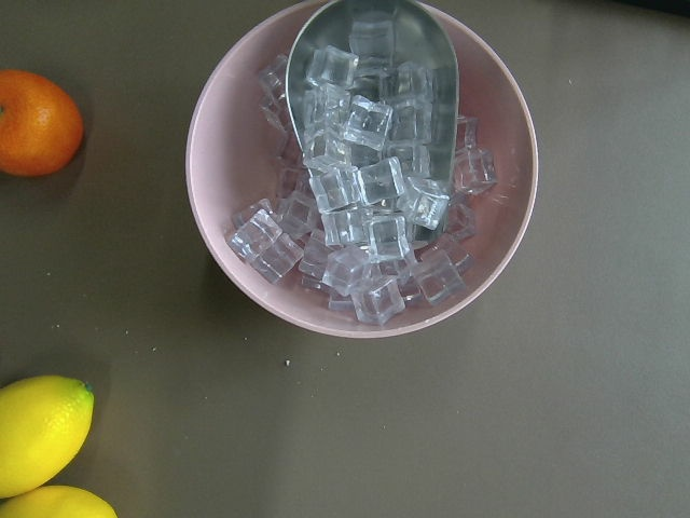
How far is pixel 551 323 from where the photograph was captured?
37.2 centimetres

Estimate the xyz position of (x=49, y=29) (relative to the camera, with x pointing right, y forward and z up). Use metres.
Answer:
(-0.234, 0.391, 0.179)

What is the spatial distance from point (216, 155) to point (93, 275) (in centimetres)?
14.9

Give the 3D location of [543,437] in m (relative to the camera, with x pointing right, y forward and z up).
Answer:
(0.145, 0.365, -0.132)

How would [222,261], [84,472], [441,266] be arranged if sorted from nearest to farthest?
[222,261] < [441,266] < [84,472]

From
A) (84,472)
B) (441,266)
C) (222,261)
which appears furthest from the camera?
(84,472)

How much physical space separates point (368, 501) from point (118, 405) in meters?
0.195

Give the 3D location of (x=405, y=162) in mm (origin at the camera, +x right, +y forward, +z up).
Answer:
(35, 294, 56)

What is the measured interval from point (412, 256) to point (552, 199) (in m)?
0.147

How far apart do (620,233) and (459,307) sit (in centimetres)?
18.4

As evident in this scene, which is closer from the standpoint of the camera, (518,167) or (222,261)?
(222,261)

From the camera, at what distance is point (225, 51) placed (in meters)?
0.391

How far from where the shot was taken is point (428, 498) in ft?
1.183

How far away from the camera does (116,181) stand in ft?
1.245

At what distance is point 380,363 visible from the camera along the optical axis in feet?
1.211

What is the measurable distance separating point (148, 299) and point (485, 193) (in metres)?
0.255

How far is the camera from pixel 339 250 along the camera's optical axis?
0.974 ft

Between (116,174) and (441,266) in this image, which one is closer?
(441,266)

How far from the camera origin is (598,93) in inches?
15.33

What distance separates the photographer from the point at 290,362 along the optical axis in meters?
0.369

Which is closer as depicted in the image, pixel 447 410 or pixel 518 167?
pixel 518 167

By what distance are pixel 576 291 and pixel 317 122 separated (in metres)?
0.232

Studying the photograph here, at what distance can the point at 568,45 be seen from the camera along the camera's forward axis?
39.3 centimetres
